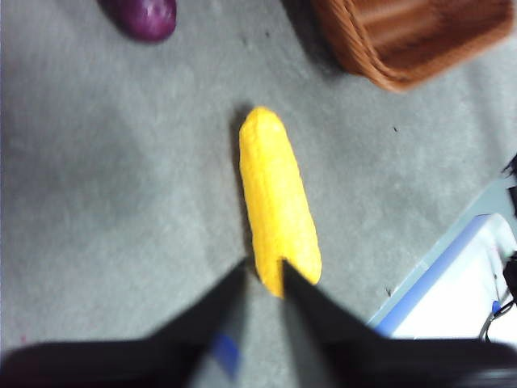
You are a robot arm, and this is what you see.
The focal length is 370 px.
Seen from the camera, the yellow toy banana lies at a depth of 0.24 meters.
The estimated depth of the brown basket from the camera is 0.36 meters.
